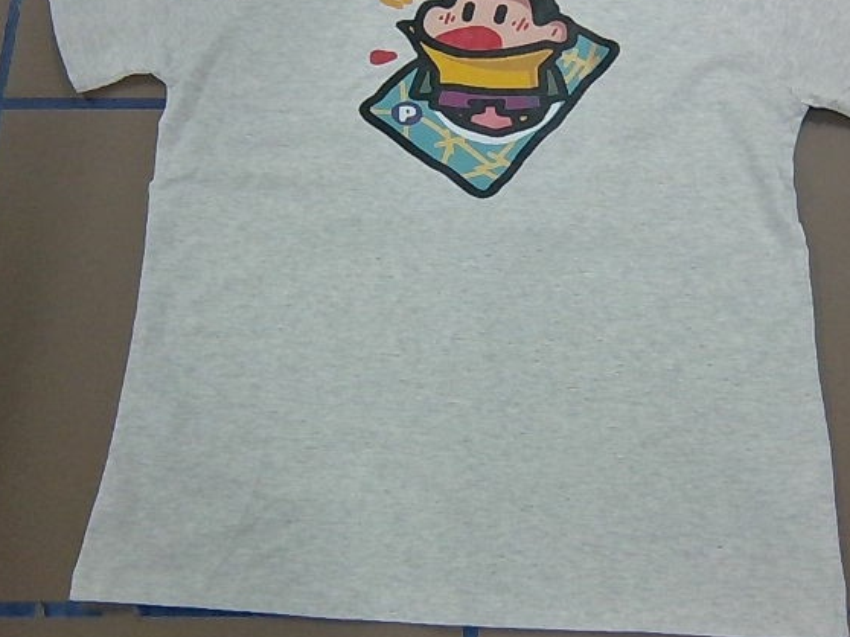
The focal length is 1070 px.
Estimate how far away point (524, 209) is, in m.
0.856
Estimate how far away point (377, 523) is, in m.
0.779
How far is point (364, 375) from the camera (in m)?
0.815
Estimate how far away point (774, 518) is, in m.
0.779
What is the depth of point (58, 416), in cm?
79.8
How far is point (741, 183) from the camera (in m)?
0.873
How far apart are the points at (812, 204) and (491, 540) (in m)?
0.371
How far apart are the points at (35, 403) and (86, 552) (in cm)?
12.1
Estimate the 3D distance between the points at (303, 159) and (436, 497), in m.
0.294
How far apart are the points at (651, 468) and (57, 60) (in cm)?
59.4
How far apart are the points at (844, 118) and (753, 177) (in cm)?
9.9
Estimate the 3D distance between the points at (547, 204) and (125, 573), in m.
0.416
